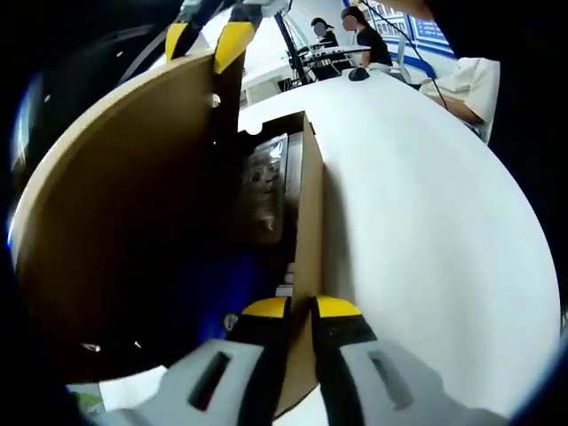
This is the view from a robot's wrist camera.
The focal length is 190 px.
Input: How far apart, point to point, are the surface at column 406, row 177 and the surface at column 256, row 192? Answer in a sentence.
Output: It comes to 19.5 centimeters.
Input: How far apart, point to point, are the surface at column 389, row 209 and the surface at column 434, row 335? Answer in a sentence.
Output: It comes to 15.1 centimeters.
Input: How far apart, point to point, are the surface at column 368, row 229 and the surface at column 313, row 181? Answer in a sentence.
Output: It comes to 8.1 centimeters.
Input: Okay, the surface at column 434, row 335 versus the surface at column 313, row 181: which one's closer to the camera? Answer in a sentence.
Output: It's the surface at column 434, row 335.
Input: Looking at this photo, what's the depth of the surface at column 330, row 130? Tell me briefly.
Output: 34.4 centimeters, roughly.
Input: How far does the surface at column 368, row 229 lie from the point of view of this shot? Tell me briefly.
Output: About 19.8 centimeters.
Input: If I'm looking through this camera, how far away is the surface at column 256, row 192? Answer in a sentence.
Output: The camera is 20.4 centimeters from the surface at column 256, row 192.
